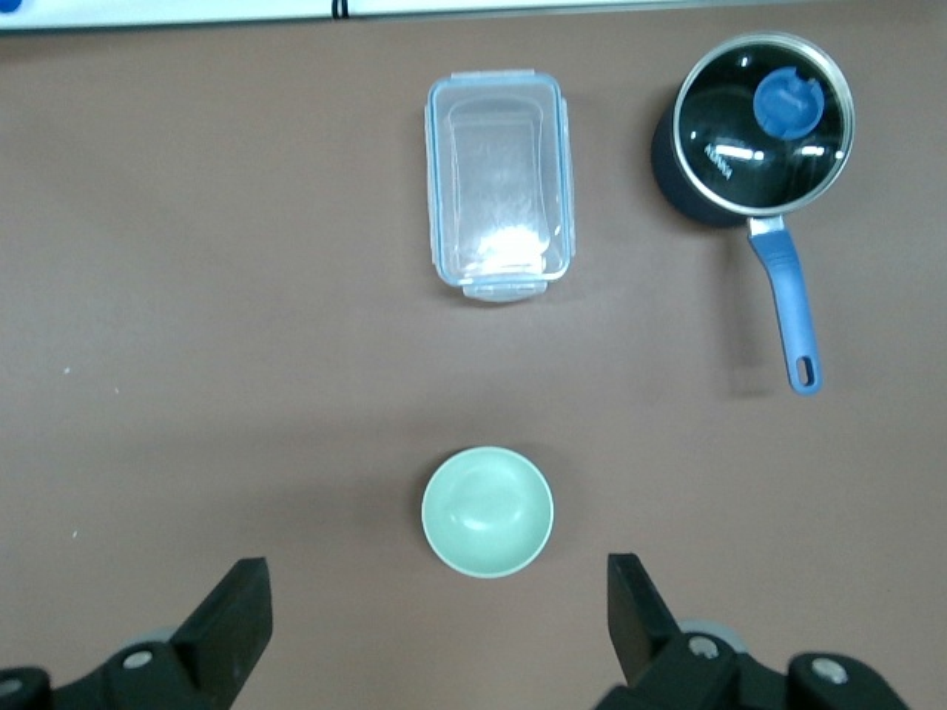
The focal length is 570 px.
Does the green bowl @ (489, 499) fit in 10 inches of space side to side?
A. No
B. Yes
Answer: B.
